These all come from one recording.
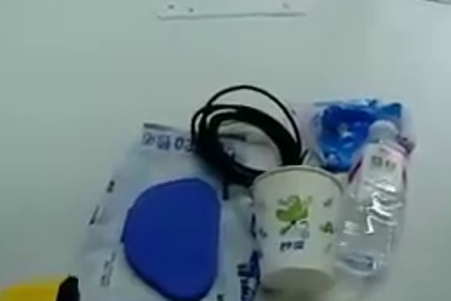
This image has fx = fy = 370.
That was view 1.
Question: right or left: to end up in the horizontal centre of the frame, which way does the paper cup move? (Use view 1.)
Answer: Left

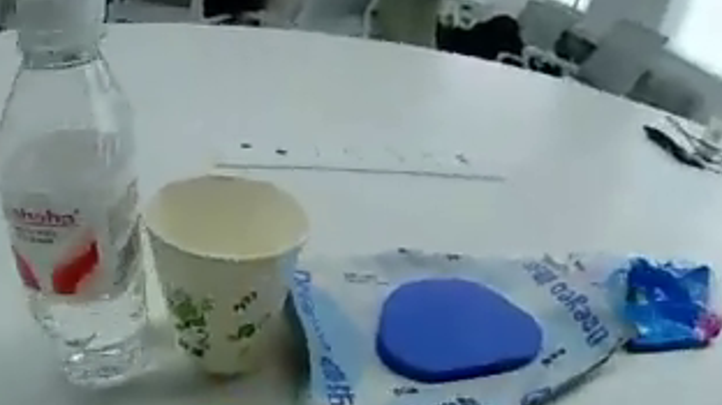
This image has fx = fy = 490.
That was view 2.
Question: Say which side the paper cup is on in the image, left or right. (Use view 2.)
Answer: Left

